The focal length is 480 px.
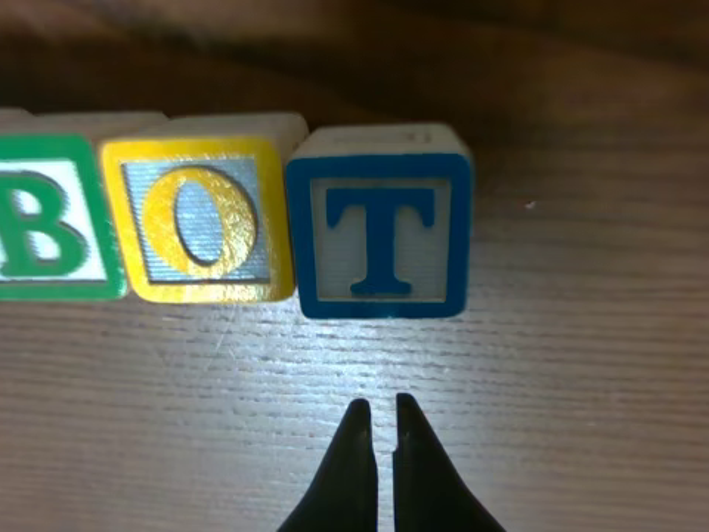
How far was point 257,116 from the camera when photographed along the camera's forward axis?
4.02 inches

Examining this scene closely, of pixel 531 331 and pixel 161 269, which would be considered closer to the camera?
pixel 161 269

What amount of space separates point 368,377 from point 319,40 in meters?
0.083

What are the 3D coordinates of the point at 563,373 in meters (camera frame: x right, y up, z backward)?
(0.055, -0.028, -0.124)

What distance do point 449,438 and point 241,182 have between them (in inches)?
3.75

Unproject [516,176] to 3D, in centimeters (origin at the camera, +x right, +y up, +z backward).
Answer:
(3.6, 2.0, -10.5)

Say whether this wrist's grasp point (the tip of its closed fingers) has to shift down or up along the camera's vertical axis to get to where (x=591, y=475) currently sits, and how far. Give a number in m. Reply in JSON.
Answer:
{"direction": "down", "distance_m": 0.027}

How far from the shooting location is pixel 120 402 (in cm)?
13.9

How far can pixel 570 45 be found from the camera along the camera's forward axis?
93mm

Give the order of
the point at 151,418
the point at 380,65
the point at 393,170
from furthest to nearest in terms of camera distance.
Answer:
the point at 151,418 → the point at 380,65 → the point at 393,170

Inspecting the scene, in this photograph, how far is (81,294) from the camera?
0.089 m

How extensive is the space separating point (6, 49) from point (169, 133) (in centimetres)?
5.2

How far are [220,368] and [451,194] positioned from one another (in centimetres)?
8.5

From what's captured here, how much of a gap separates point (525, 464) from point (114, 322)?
121mm

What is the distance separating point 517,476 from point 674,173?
0.093 metres

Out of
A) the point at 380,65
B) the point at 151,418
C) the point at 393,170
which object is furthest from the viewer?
the point at 151,418

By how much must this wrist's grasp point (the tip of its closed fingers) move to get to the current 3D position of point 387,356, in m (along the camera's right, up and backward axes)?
(0.006, 0.011, -0.031)

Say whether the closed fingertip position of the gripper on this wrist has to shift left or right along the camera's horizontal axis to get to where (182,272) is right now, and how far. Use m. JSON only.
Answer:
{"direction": "left", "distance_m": 0.033}

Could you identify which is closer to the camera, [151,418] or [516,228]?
[516,228]

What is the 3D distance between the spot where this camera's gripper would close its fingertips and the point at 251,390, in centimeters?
5.0

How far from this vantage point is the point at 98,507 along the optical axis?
0.157m

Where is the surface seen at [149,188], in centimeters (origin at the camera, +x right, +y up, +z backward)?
(-3.4, 1.3, -8.0)

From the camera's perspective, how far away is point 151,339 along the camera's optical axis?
12.9 centimetres

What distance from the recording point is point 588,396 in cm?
12.6

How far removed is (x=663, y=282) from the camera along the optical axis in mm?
111

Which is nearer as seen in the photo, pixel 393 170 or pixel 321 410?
pixel 393 170

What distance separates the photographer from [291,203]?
0.079 m
